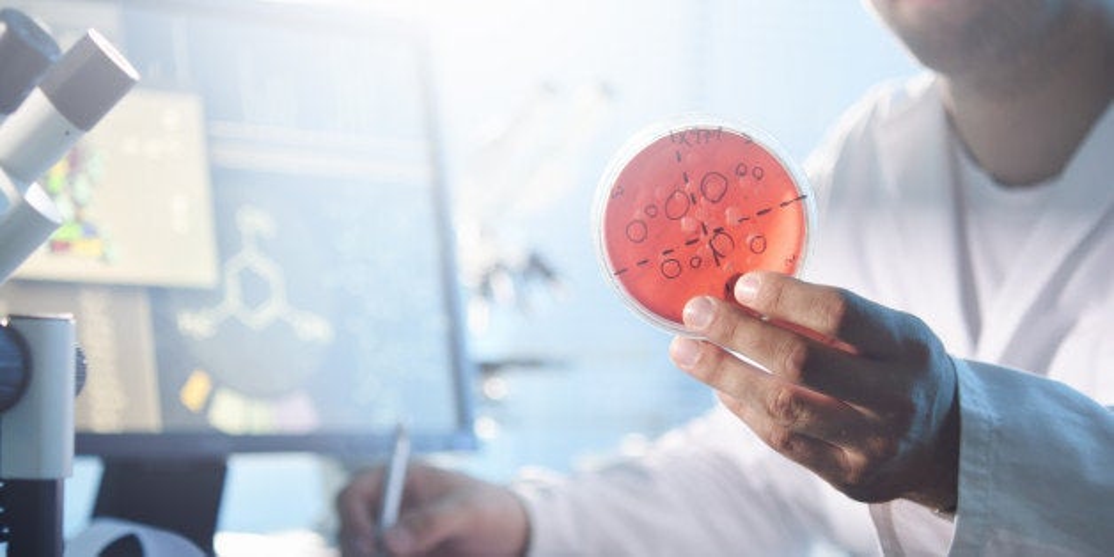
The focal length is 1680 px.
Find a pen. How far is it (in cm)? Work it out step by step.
Location: (394, 479)
Edge pixels: (384, 531), (403, 426)
Size in pixels = √((403 - 384)² + (531 - 426)²) = 107 px
Physical size ≈ 6.3 cm
Depth = focal length · physical size / size in pixels = 1680 · 6.3 / 107 = 98.9 cm
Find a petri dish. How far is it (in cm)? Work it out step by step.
Location: (698, 215)
Edge pixels: (598, 256), (802, 172)
Size in pixels = √((802 - 598)² + (256 - 172)²) = 221 px
Physical size ≈ 9.8 cm
Depth = focal length · physical size / size in pixels = 1680 · 9.8 / 221 = 74.5 cm
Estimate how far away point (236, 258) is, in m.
1.001
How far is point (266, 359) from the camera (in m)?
1.006
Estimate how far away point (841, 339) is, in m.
0.709
